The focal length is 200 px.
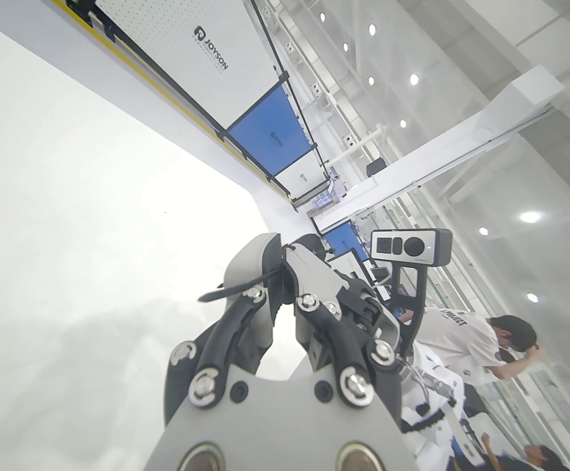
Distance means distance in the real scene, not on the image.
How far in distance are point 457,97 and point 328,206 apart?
2.348 meters

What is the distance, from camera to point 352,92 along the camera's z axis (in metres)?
4.581

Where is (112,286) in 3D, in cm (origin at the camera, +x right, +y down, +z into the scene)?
(-18.4, 5.3, 22.1)

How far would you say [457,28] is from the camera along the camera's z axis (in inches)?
102.04

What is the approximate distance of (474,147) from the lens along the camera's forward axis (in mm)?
2443

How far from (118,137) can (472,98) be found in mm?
4124

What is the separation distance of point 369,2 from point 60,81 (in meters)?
5.244

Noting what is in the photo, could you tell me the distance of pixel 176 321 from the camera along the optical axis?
270 mm

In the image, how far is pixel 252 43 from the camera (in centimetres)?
143.4

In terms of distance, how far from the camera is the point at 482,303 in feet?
12.749

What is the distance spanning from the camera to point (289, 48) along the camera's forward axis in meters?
4.322

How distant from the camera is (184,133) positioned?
5.296 ft

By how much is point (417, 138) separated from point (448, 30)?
1.474m

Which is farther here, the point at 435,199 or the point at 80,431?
the point at 435,199

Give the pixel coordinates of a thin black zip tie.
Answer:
(231,291)

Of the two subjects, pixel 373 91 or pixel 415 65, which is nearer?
pixel 415 65

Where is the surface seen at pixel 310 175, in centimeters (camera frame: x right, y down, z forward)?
(53.6, -103.5, 326.3)

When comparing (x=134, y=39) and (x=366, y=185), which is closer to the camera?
(x=134, y=39)
